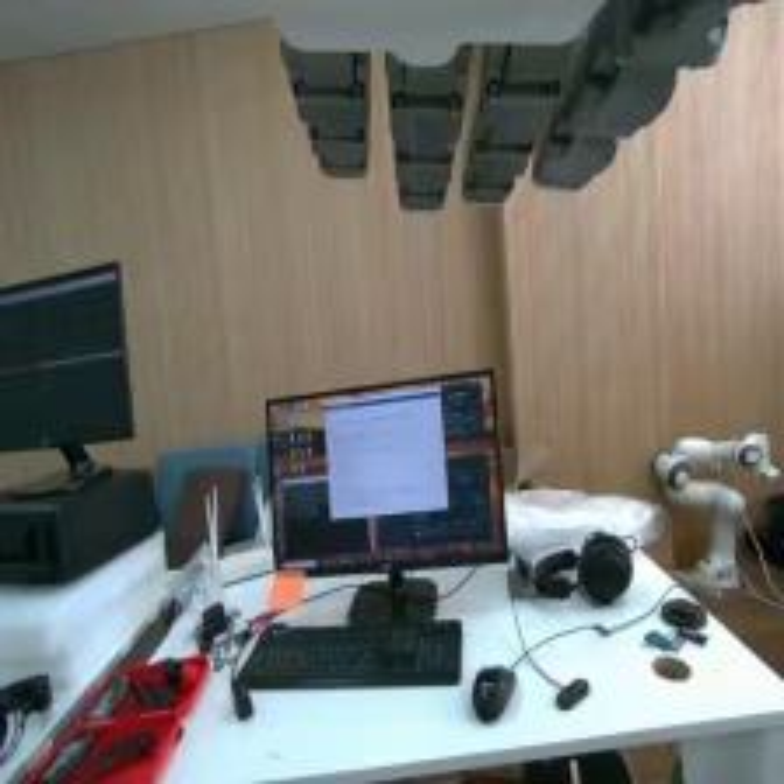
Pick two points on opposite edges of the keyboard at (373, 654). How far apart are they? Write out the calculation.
Real size: about 42.1 cm
Edge pixels: (249, 659), (459, 652)
Size in pixels = sqrt((459 - 249)^2 + (659 - 652)^2) = 210 px
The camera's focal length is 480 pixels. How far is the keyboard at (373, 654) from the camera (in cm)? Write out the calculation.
Depth = focal length * real size / size in pixels = 480 * 42.1 / 210 = 96.2 cm
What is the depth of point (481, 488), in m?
1.041
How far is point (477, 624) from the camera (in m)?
0.997
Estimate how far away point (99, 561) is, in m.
1.112
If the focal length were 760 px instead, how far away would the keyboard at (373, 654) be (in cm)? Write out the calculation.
Depth = focal length * real size / size in pixels = 760 * 42.1 / 210 = 152.4 cm
